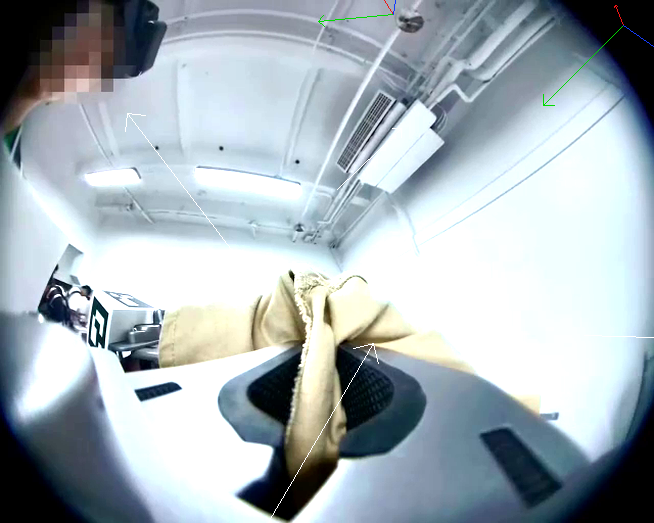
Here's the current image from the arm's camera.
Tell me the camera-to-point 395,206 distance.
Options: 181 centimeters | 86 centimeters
181 centimeters
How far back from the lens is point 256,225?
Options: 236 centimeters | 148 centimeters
236 centimeters
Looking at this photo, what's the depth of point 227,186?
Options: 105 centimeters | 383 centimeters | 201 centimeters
201 centimeters
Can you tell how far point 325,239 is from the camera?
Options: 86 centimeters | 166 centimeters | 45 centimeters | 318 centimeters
318 centimeters
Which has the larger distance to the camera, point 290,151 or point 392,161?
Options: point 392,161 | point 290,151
point 290,151
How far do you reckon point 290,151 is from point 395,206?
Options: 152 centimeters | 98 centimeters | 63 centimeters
152 centimeters
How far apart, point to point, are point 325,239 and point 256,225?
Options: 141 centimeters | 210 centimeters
141 centimeters
